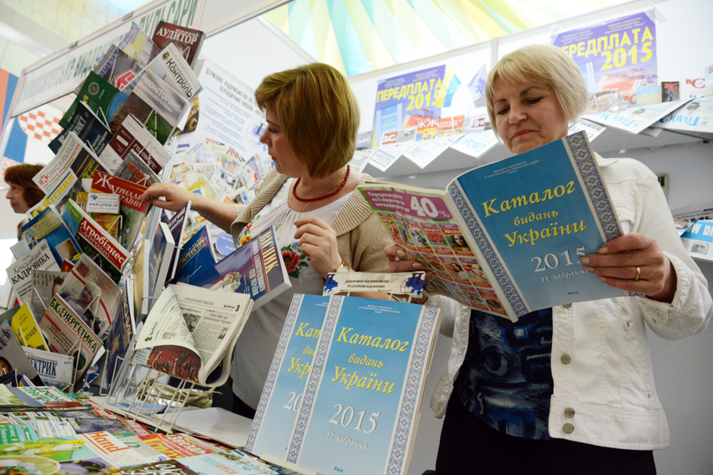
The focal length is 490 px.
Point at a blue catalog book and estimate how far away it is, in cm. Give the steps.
Pixel: (507, 229)
Endpoints: (392, 234), (618, 224)
Apparent span = sqrt((618 - 392)^2 + (234 - 224)^2) = 226 px
True span: about 31.6 cm
Distance = focal length * true span / apparent span = 490 * 31.6 / 226 = 68.5 cm
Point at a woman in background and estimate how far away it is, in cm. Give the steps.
Pixel: (295, 206)
Endpoints: (252, 415), (325, 65)
Apparent span = sqrt((325 - 252)^2 + (415 - 65)^2) = 358 px
True span: about 79.7 cm
Distance = focal length * true span / apparent span = 490 * 79.7 / 358 = 109.1 cm
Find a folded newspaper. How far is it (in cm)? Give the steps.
Pixel: (193, 333)
Endpoints: (137, 363), (252, 301)
Apparent span = sqrt((252 - 137)^2 + (363 - 301)^2) = 131 px
True span: about 23.6 cm
Distance = focal length * true span / apparent span = 490 * 23.6 / 131 = 88.3 cm
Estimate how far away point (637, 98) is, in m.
1.577
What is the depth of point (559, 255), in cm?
67.7
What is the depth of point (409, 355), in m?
0.682
